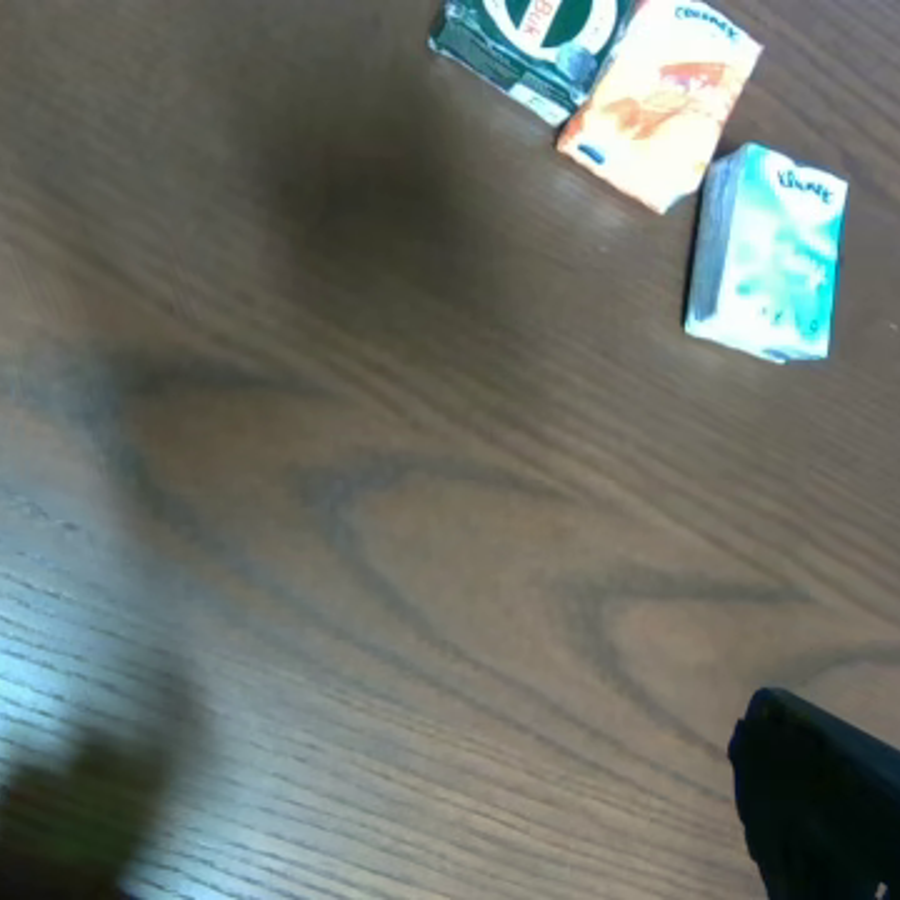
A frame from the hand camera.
- Jaw opening for the snack packet near column 761, row 301? Measure in centimetres.
- I'd say 5.6 cm.
- Say how far the green packet near column 533, row 46 is from the snack bag near column 643, row 128. Measure in centimetres.
- Straight line: 5.0 cm.
- What would the snack packet near column 761, row 301 measure tip to tip? Measure in centimetres.
- 7.8 cm.
- What's the camera's distance to the snack packet near column 761, row 301? Measure in centimetres.
- That's 30.6 cm.
